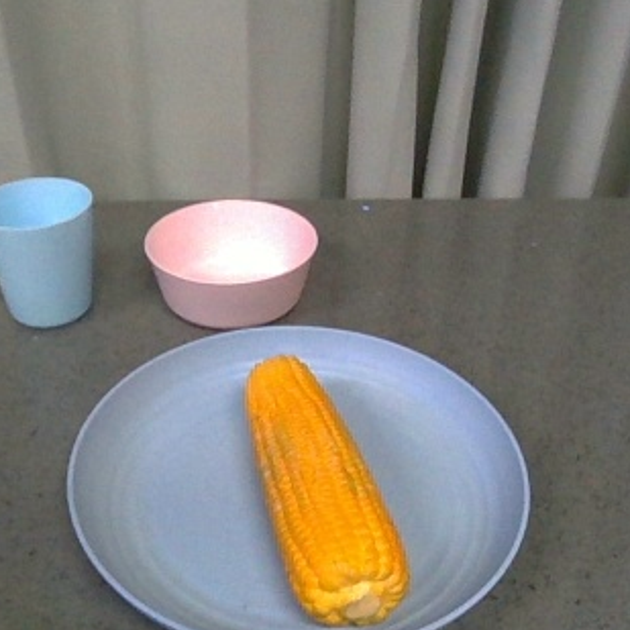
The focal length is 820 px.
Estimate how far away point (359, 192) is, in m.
0.715
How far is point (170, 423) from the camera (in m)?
0.444
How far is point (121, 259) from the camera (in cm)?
61.8
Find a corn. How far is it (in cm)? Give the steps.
Location: (321, 484)
Opposite edges: (268, 506), (372, 476)
Size in pixels = sqrt((372 - 268)^2 + (506 - 476)^2) = 108 px
Physical size ≈ 4.8 cm
Distance from the camera = focal length * physical size / size in pixels = 820 * 4.8 / 108 = 36.4 cm
